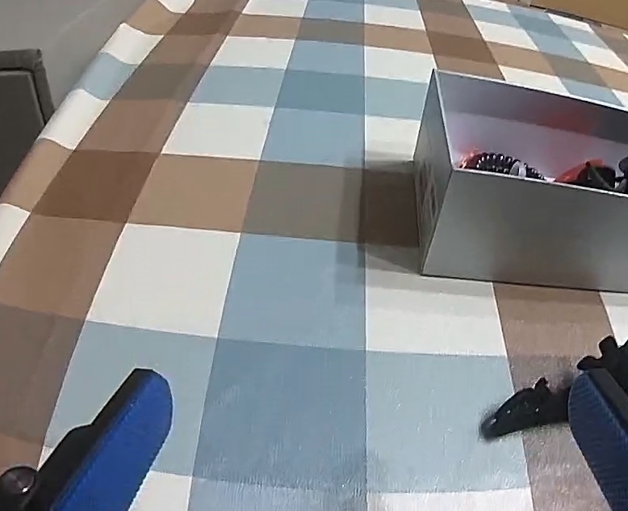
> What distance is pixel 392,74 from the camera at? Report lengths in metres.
0.386 m
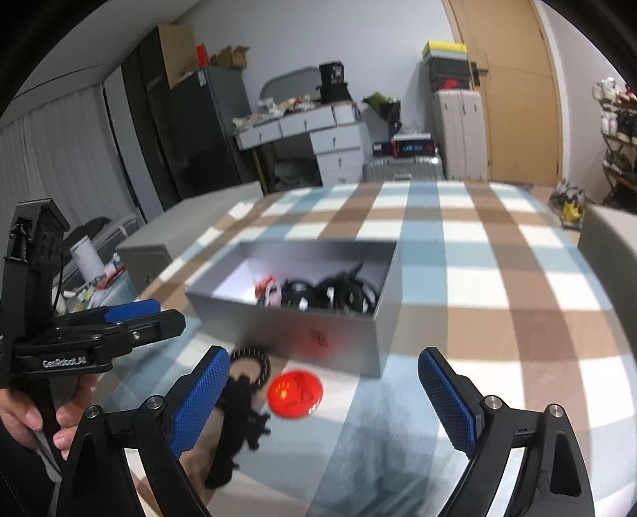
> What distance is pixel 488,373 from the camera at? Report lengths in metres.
0.140 m
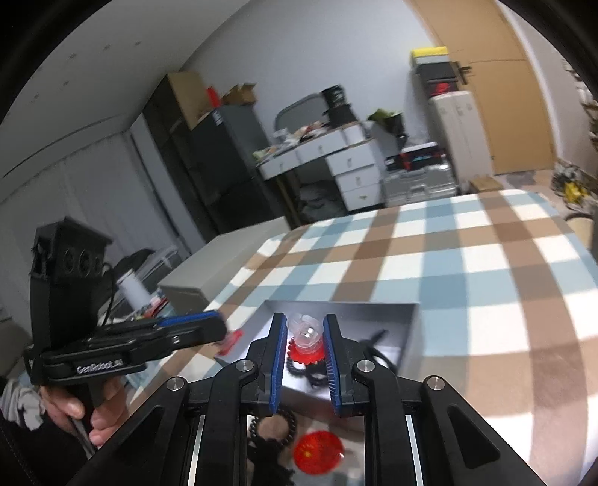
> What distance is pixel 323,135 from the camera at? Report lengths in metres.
1.551 m
